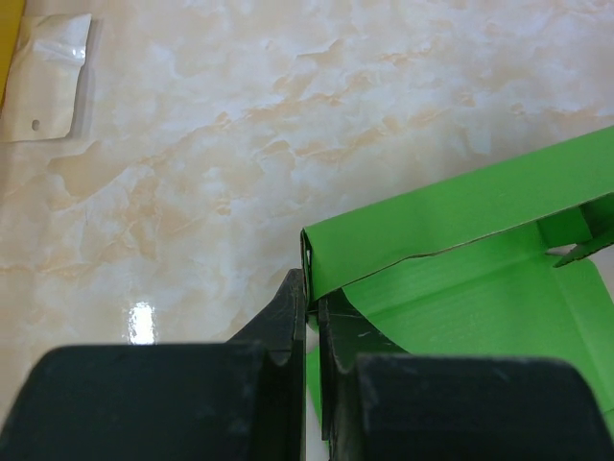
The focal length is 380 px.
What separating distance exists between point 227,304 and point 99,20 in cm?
18.5

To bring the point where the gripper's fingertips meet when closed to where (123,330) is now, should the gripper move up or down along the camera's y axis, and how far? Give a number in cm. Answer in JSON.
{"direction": "down", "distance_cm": 3.1}

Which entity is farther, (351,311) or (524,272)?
(524,272)

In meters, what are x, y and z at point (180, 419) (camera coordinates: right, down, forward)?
(-0.011, 0.015, 0.030)

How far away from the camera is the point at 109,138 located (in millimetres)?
205

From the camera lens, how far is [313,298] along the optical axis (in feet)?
0.36

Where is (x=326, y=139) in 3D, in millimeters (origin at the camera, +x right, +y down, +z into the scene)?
(8, -50, 206)

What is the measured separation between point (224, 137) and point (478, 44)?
15.7 centimetres

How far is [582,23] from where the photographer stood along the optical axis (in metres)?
0.22

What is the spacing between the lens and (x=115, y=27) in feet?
0.72

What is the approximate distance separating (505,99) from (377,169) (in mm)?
85

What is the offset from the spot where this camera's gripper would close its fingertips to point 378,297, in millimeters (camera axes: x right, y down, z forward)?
(32, 14, 37)

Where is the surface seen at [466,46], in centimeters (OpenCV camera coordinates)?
(9.1, -10.8, 21.7)

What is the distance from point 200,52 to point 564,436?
0.778 ft

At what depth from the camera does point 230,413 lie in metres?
0.03

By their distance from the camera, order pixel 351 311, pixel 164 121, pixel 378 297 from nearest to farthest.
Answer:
1. pixel 351 311
2. pixel 378 297
3. pixel 164 121

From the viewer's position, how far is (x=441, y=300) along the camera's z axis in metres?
0.19

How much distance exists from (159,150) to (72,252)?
0.229 ft

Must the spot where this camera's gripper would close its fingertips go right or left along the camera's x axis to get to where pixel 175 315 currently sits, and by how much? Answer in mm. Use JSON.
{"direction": "left", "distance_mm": 70}

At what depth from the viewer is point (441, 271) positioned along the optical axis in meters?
0.19

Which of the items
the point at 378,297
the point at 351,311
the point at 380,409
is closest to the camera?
the point at 380,409

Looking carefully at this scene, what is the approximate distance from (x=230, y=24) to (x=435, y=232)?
18.5 cm

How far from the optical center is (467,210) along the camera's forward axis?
11.0 cm

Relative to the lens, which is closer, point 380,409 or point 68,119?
point 380,409

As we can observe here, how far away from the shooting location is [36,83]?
20.4 centimetres

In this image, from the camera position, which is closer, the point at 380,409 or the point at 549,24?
the point at 380,409

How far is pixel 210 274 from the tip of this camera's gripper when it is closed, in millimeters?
68
